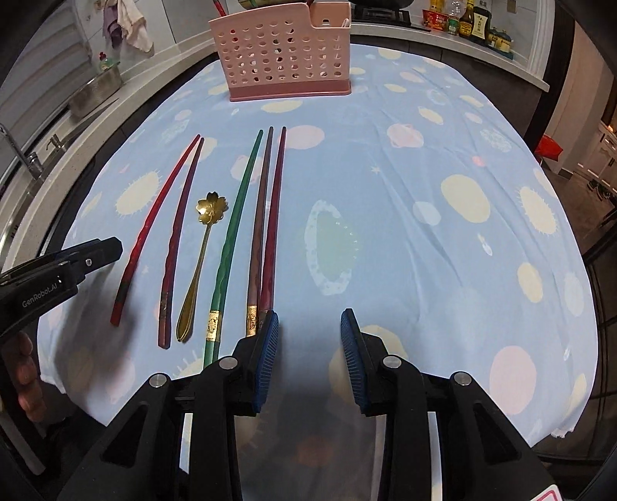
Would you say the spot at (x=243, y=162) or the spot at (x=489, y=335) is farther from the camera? the spot at (x=243, y=162)
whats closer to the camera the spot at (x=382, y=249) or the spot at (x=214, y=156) the spot at (x=382, y=249)
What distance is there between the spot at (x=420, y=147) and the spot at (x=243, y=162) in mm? about 178 mm
